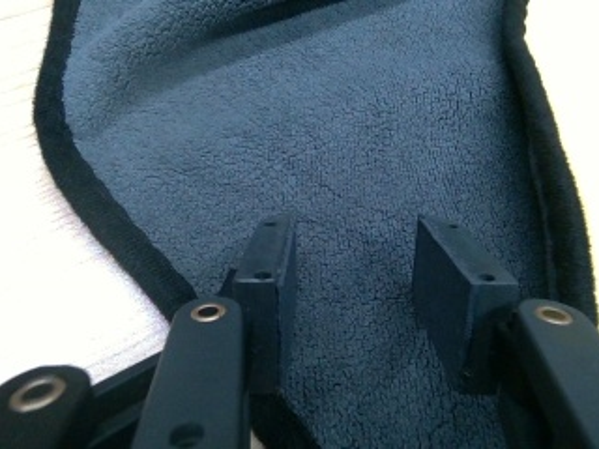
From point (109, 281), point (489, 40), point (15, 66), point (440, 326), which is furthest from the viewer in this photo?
point (489, 40)

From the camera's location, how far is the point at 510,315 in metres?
0.072

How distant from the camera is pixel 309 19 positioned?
179 mm

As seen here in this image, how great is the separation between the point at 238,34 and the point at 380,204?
0.097 metres

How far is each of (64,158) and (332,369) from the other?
0.107 meters

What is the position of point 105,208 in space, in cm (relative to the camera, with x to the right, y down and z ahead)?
(-5.8, -0.5, 12.5)

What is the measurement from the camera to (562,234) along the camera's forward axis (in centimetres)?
13.4

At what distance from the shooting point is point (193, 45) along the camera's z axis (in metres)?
0.166

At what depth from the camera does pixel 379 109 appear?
16.4cm

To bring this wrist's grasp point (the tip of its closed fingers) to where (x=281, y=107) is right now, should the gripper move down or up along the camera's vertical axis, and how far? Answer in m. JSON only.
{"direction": "up", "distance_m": 0.049}

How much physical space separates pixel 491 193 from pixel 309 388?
99 mm

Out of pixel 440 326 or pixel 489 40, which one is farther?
pixel 489 40

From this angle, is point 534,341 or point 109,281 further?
point 109,281

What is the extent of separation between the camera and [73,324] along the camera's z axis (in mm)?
124

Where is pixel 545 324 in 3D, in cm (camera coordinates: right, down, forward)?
(4.0, 1.6, 6.4)

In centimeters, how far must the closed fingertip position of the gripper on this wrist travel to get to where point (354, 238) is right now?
2.1

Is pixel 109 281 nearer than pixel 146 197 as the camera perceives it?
Yes

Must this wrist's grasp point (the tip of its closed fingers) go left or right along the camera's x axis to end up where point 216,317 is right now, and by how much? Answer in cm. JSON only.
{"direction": "left", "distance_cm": 2.9}

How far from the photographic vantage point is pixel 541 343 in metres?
0.060

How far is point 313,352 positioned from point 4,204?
0.368 feet

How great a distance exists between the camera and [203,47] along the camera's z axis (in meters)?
0.168

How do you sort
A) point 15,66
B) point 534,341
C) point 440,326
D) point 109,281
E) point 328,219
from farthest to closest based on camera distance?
1. point 15,66
2. point 328,219
3. point 109,281
4. point 440,326
5. point 534,341

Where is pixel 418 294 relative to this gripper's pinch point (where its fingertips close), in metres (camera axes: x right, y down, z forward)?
(0.016, 0.016, -0.006)

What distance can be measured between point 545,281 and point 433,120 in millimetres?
74

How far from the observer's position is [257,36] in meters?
0.174

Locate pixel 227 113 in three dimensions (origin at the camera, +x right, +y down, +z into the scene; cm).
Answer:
(-2.8, -4.3, 16.0)

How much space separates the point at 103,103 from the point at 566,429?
6.23 inches
